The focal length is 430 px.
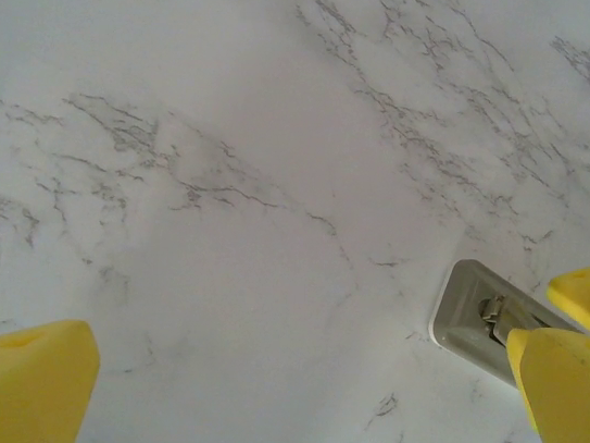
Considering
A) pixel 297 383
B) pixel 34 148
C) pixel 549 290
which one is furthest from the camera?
pixel 549 290

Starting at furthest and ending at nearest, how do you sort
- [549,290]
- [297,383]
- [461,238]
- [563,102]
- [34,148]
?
[563,102]
[461,238]
[549,290]
[297,383]
[34,148]

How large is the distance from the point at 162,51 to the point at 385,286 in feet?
0.515

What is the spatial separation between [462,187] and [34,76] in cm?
22.2

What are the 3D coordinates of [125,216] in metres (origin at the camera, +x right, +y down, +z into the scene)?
(-0.071, -0.002, 0.179)

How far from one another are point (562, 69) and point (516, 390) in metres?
0.223

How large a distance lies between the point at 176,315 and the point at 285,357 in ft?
0.175

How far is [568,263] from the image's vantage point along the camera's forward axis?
10.82 inches

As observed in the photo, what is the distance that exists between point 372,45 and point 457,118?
0.225ft

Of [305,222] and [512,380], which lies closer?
[305,222]

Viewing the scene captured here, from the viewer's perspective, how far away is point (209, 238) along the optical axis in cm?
19.1

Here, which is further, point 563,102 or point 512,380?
point 563,102

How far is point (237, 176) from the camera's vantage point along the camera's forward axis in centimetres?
19.9

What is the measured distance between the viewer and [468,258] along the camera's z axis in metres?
0.244

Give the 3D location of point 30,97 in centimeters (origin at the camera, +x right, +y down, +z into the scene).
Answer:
(-10.6, -5.0, 17.1)

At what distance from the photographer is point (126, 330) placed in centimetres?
17.4

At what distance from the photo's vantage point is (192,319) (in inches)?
7.26

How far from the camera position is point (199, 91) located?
7.76 inches

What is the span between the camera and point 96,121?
7.06 inches

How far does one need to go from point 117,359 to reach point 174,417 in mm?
34

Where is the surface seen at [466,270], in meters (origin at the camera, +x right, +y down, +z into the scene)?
(0.093, 0.026, 0.227)

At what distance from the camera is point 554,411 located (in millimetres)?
82
